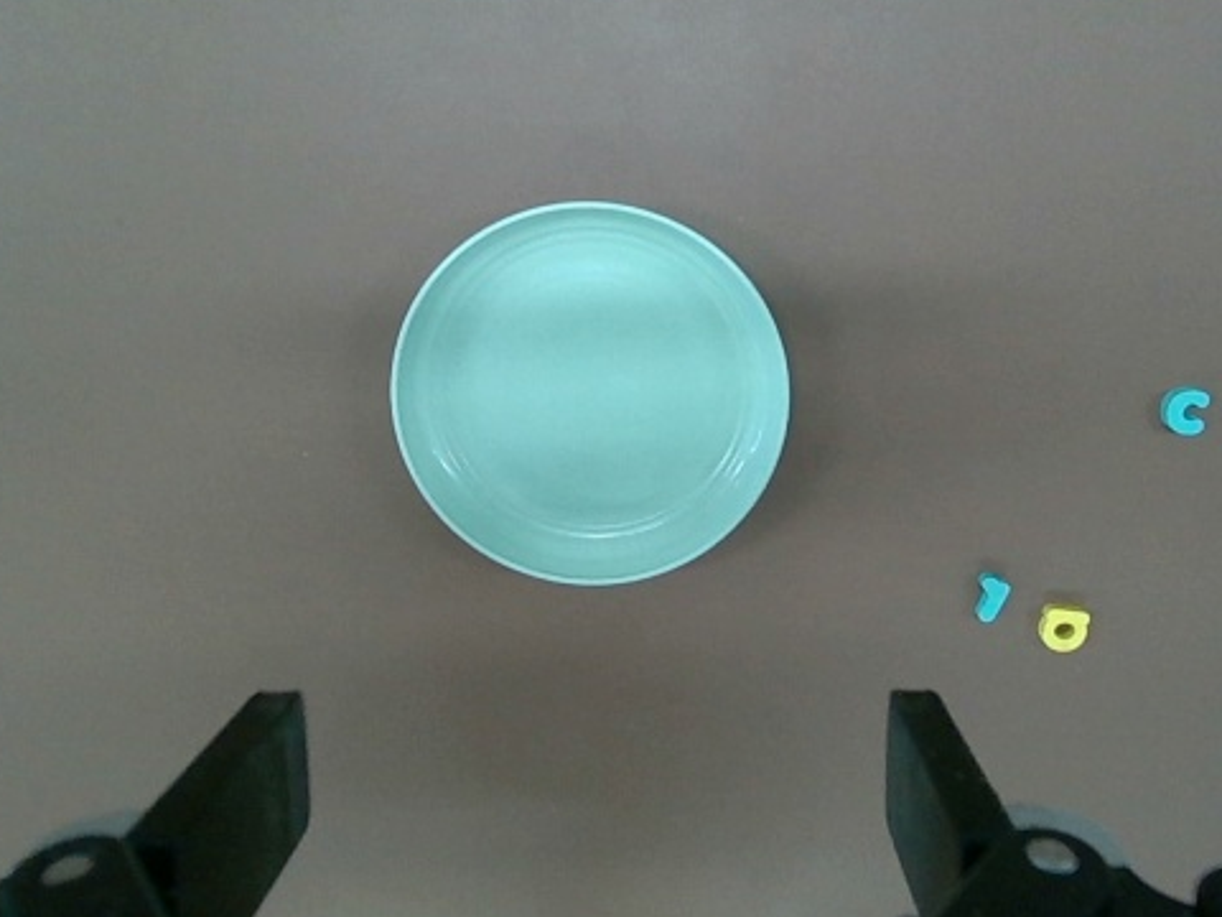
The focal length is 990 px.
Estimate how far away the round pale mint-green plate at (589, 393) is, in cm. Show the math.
Physical span ≈ 19.6 cm
Opposite edges: (393, 393), (787, 393)
Span in the image = 787 - 393 = 394 px
Distance from the camera = focal length × physical span / span in the image = 990 × 19.6 / 394 = 49.2 cm
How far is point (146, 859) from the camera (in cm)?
11.2
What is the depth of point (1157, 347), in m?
0.514
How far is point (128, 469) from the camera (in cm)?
52.1
